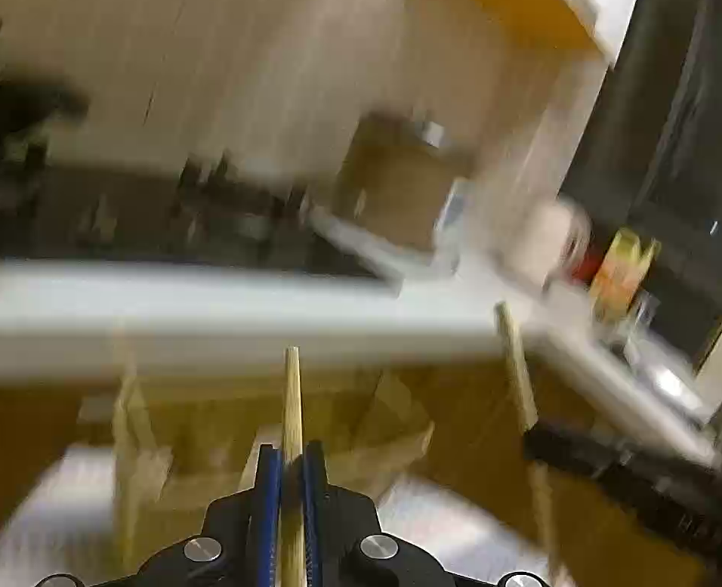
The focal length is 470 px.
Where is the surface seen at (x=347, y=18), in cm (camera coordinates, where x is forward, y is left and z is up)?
(91.6, 0.9, 62.0)

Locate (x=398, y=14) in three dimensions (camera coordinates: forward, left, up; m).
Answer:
(0.984, -0.113, 0.677)

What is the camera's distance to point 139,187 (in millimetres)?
628

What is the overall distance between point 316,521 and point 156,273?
1.233 feet

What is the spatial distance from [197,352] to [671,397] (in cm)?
99.9

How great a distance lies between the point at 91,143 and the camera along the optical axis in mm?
725

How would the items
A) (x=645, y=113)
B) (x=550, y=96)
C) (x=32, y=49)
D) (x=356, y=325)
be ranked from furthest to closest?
(x=645, y=113) > (x=550, y=96) > (x=32, y=49) > (x=356, y=325)

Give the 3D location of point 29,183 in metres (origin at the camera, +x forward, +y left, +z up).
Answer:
(0.459, 0.401, 0.150)

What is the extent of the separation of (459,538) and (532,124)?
119.0 cm

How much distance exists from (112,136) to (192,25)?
0.861 feet

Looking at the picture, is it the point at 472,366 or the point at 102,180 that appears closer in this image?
the point at 102,180

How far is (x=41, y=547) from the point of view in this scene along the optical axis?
227 millimetres

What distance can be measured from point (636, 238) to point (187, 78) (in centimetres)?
131.4

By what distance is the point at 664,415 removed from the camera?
743 mm

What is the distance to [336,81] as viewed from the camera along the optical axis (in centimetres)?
99.2

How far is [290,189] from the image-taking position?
760 millimetres

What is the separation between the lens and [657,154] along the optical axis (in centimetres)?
124.4

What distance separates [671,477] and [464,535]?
284mm

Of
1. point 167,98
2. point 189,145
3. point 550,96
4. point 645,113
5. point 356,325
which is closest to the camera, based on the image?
point 356,325

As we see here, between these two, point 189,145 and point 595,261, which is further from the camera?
point 595,261

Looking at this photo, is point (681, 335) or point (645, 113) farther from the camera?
point (645, 113)

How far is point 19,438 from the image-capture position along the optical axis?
0.31 metres

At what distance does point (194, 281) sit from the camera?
429 millimetres
